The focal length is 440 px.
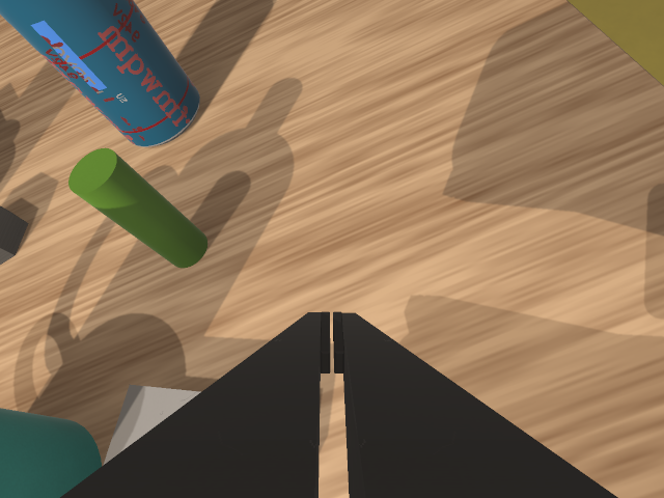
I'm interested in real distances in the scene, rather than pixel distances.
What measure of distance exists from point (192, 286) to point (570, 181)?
0.174 metres

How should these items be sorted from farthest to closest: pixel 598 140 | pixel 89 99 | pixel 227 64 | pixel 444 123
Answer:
pixel 227 64, pixel 89 99, pixel 444 123, pixel 598 140

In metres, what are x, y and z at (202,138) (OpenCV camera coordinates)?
(-0.076, -0.065, 0.261)

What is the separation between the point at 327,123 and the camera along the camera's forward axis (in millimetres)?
236

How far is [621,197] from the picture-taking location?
171 mm

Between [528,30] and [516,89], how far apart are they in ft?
0.133

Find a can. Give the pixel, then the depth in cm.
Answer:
(111,63), 21.8 cm

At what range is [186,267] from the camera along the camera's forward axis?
21.8cm

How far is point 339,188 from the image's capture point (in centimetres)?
21.4

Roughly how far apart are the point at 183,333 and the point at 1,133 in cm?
25.6

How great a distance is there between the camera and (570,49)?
0.695 ft

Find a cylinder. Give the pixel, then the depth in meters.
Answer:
[137,206], 0.178 meters

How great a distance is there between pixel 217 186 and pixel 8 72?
0.915ft

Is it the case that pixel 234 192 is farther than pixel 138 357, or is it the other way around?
pixel 234 192

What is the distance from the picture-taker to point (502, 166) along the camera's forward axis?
0.193 m

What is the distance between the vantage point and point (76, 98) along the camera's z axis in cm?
32.4

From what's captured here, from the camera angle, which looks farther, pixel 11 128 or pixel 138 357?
pixel 11 128

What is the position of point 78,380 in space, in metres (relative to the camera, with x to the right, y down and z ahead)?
(-0.119, 0.061, 0.206)

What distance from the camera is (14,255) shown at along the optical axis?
26.1 centimetres
